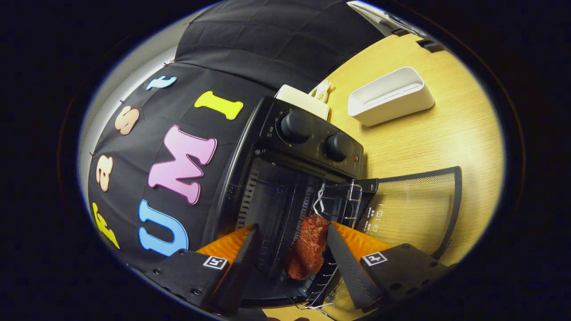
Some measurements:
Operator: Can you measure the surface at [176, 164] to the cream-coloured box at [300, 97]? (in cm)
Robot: Approx. 64.7cm.
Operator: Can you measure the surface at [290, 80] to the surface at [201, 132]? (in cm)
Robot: Approx. 70.6cm.
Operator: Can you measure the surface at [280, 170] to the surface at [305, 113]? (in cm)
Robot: Approx. 7.5cm.
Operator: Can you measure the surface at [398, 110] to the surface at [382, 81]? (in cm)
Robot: Approx. 7.8cm.
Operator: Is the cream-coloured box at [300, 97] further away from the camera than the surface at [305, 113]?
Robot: Yep.
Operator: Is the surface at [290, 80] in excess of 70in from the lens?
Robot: Nope.
